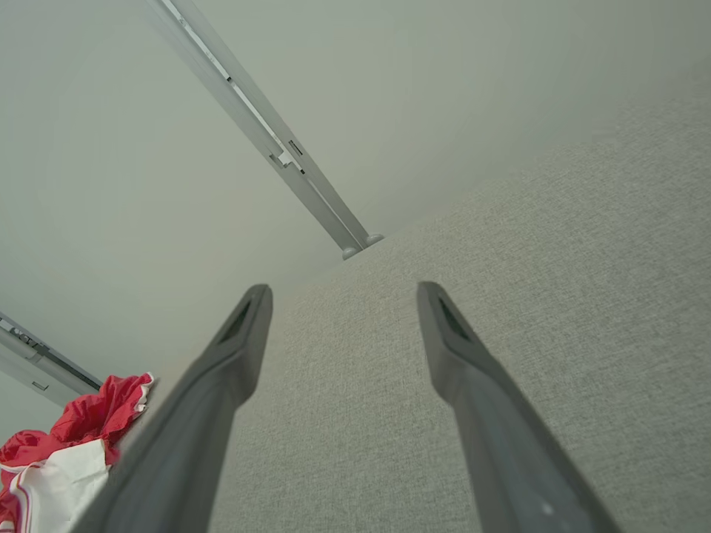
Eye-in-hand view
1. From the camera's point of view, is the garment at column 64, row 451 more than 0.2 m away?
yes
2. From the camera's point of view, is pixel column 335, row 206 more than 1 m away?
no
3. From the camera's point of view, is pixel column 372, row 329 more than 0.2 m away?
yes
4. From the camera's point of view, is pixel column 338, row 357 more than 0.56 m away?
no
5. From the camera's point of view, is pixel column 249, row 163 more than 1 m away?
no
